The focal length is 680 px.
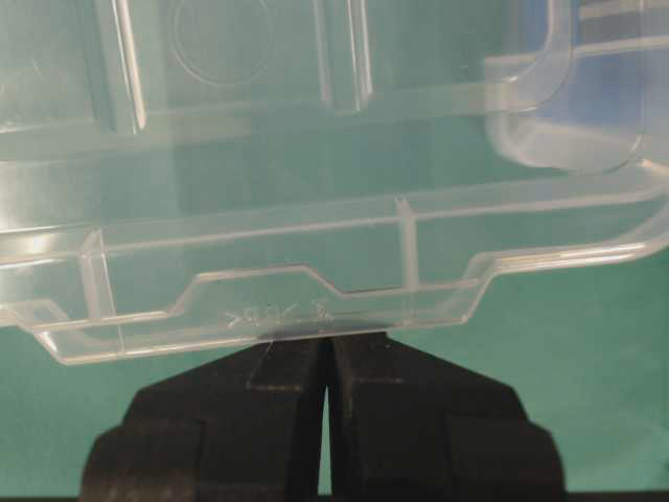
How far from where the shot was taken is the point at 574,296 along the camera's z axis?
337mm

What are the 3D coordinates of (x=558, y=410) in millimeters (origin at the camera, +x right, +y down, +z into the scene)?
(117, 77, 347)

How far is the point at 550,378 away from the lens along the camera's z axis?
343mm

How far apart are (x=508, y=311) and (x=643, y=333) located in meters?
0.076

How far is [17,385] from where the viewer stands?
29.7 cm

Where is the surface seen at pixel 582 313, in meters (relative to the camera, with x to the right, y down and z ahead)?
(0.126, 0.026, 0.340)

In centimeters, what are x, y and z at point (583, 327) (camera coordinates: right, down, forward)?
(12.7, 3.4, 34.1)

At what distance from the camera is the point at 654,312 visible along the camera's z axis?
347 millimetres

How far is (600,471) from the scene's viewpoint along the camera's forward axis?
0.355 metres

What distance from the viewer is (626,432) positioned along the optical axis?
1.166 feet

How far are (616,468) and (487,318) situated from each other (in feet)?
0.368

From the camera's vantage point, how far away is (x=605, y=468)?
0.356 metres

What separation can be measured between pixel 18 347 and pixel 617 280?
28.4 centimetres

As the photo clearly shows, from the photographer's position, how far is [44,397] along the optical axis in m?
0.301

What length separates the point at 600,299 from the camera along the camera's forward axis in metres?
0.340
